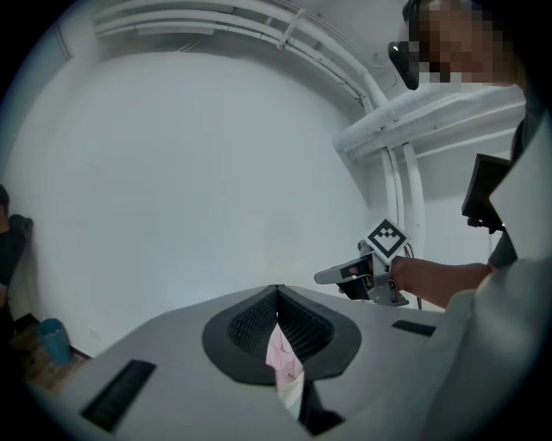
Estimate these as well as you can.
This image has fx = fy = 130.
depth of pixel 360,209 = 1080mm
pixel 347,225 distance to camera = 981mm
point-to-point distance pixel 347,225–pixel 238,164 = 910mm
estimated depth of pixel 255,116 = 707mm
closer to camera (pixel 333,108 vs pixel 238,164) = pixel 238,164
